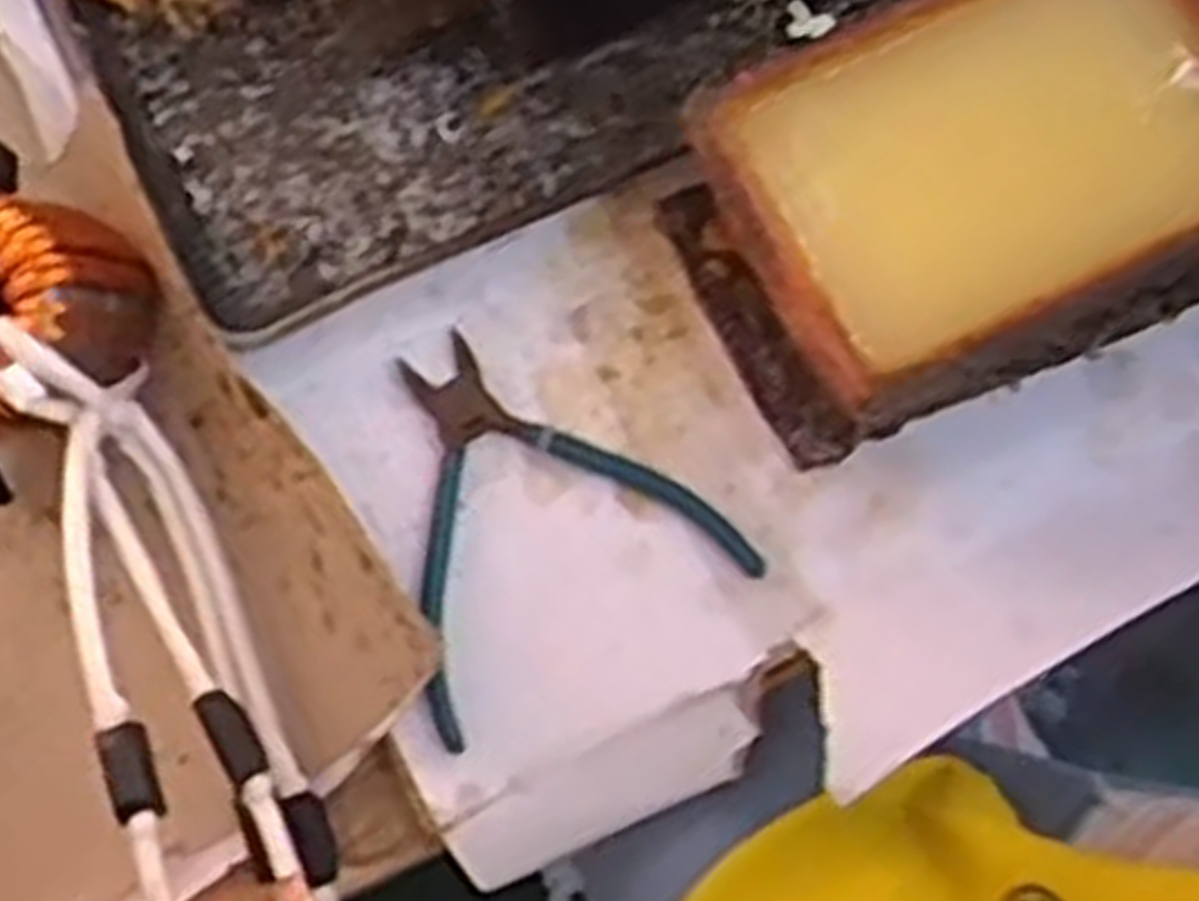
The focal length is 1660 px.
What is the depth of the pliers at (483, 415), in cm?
60.5
